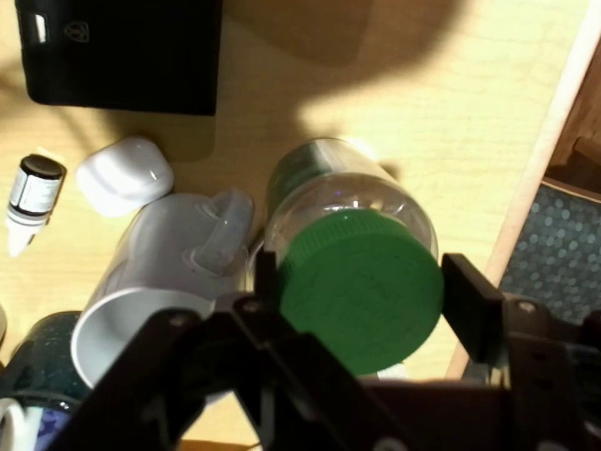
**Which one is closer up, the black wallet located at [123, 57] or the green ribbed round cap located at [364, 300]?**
the green ribbed round cap

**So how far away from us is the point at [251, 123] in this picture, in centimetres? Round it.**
around 30 cm

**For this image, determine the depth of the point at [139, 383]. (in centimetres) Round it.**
around 9 cm

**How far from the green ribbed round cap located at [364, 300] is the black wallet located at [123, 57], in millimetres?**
around 195 mm

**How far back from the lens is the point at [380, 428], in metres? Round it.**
around 0.07 m

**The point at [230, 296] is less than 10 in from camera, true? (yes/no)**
yes

